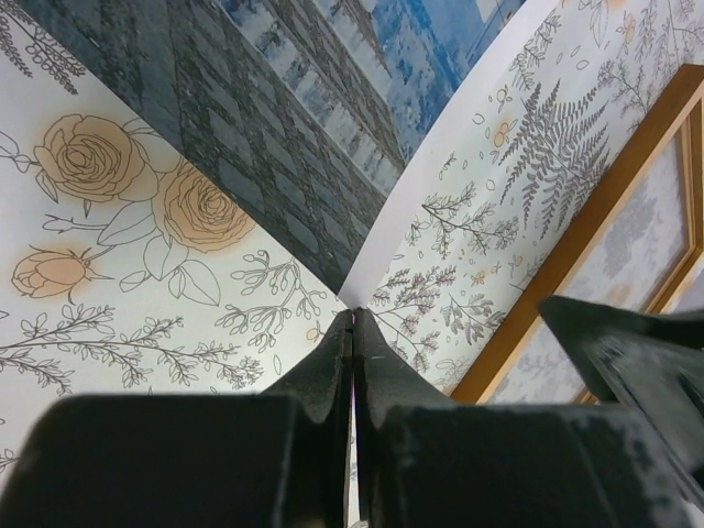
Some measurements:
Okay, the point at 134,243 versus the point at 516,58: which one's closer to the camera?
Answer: Depth-wise, of the point at 134,243 and the point at 516,58, the nearer is the point at 134,243.
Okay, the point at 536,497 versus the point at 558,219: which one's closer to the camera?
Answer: Depth-wise, of the point at 536,497 and the point at 558,219, the nearer is the point at 536,497.
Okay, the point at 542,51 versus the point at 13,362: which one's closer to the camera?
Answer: Depth-wise, of the point at 542,51 and the point at 13,362, the nearer is the point at 13,362.
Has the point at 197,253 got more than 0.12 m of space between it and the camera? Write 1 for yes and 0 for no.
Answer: 1
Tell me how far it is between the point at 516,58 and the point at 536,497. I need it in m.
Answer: The real-world distance between the point at 516,58 and the point at 536,497 is approximately 0.238 m.
